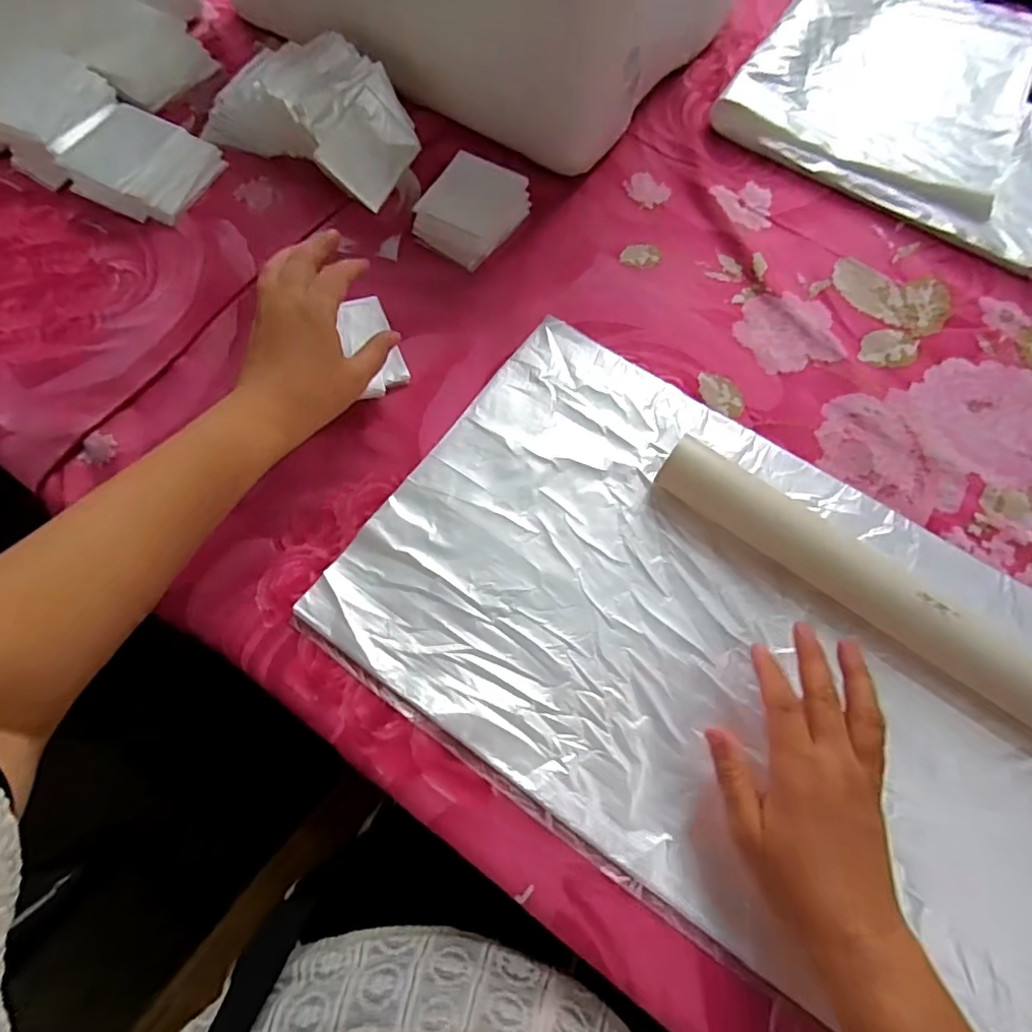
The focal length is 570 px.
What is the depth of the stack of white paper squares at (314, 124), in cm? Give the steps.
Edge pixels: (236, 74), (420, 152)
Actual size ≈ 17.4 cm
Apparent size = √((420 - 236)² + (152 - 74)²) = 200 px
Depth = focal length · actual size / apparent size = 570 · 17.4 / 200 = 49.6 cm
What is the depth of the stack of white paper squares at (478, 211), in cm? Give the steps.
Edge pixels: (505, 168), (437, 252)
Actual size ≈ 9.2 cm
Apparent size = √((505 - 437)² + (252 - 168)²) = 108 px
Depth = focal length · actual size / apparent size = 570 · 9.2 / 108 = 48.6 cm
